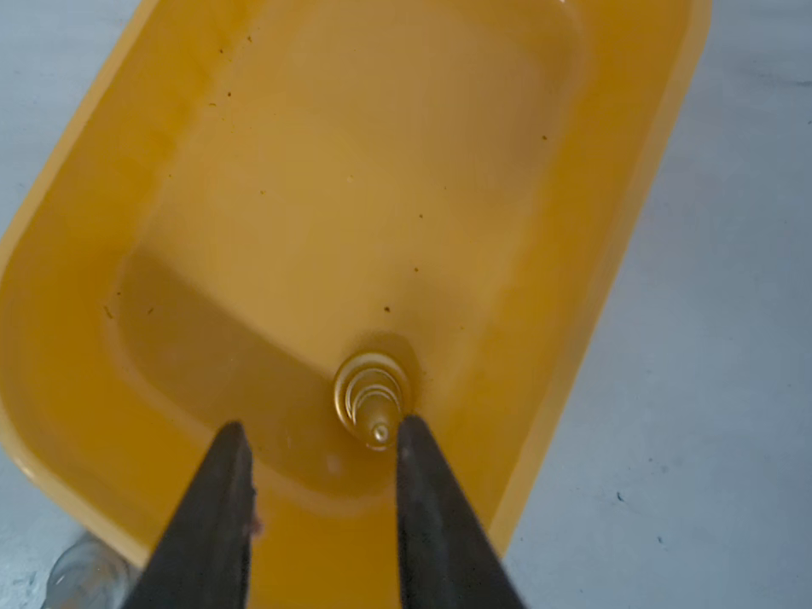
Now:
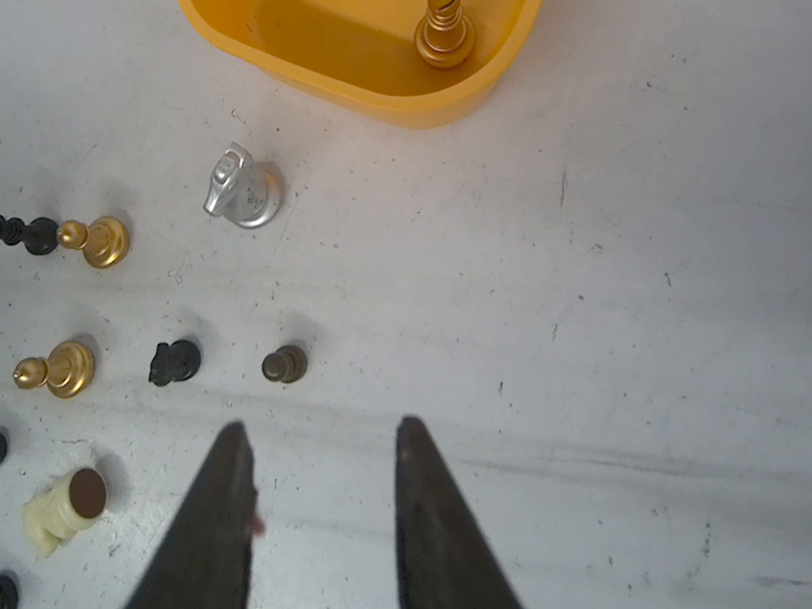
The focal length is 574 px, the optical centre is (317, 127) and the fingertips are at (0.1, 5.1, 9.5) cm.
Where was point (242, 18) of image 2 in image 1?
[97, 301]
